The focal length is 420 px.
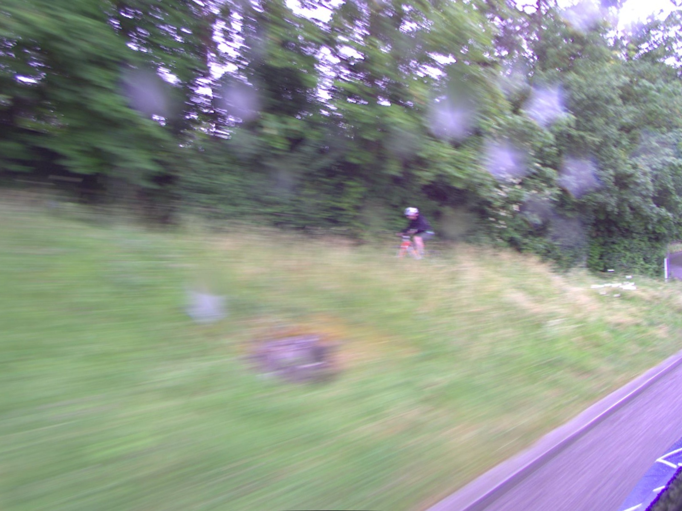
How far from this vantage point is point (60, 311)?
13.3 feet

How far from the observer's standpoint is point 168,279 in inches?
202

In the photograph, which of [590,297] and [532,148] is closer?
[590,297]

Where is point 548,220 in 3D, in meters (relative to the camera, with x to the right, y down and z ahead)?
(7.72, -1.24, 15.90)

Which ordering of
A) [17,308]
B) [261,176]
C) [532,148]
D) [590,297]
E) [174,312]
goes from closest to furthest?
[17,308] < [174,312] < [590,297] < [261,176] < [532,148]

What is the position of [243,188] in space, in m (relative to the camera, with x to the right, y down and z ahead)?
(-2.32, -1.54, 10.03)

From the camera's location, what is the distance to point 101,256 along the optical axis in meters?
4.73

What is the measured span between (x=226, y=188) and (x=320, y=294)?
4.86 meters

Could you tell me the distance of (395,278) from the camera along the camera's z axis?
7.42 m

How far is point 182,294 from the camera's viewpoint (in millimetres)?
5008

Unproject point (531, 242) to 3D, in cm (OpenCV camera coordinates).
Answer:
(677, -45, 1522)

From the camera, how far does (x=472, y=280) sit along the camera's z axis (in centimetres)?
792

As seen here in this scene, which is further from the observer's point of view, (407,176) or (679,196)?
(679,196)

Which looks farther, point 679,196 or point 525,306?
point 679,196

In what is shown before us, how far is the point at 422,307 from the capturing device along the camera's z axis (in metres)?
6.59

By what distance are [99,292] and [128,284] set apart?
0.34 meters

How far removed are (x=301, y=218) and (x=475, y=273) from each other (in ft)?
15.3

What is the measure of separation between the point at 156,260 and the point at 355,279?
3.13m

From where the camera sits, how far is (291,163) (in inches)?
406

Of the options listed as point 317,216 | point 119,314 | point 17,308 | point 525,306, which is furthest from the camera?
point 317,216

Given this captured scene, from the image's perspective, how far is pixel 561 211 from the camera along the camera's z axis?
51.5 ft

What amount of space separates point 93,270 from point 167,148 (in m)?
5.53

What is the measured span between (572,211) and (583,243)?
188 centimetres
